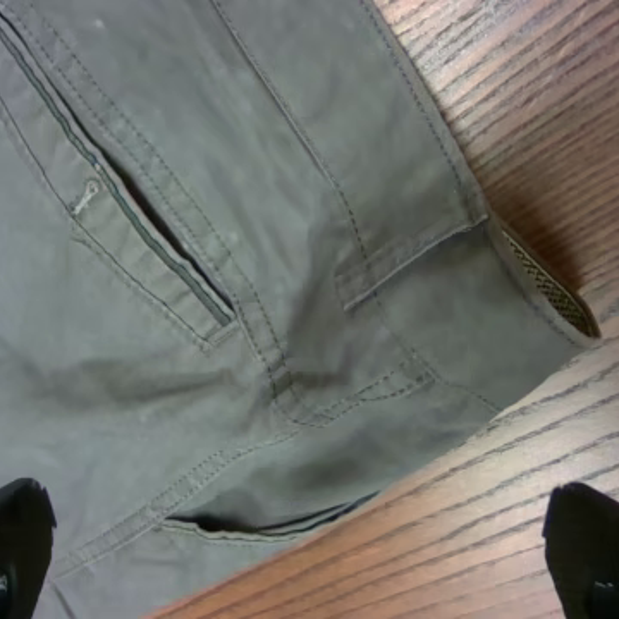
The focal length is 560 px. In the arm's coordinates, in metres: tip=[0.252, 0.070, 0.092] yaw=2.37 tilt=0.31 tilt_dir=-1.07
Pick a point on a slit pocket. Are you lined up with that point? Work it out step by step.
Slit pocket: pixel (124, 217)
Where the gripper would land: (374, 348)
Offset right in the image ≈ -0.099 m
Offset up in the image ≈ 0.026 m
Image right, in the arm's axes = (cos(yaw), sin(yaw)) = (cos(2.37), sin(2.37)) = (-0.717, 0.697)
Image up, in the arm's axes = (-sin(yaw), cos(yaw)) = (-0.697, -0.717)
Move = offset right × image right + offset up × image up = -0.099 × (-0.717, 0.697) + 0.026 × (-0.697, -0.717) = (0.053, -0.088) m
Goal = tip + move = (0.252, 0.070) + (0.053, -0.088) = (0.305, -0.018) m
Distance to move = √(0.053² + (-0.088)²) = 0.103 m
Lined up (within 0.02 m)? 0.103 ≥ 0.02, so no
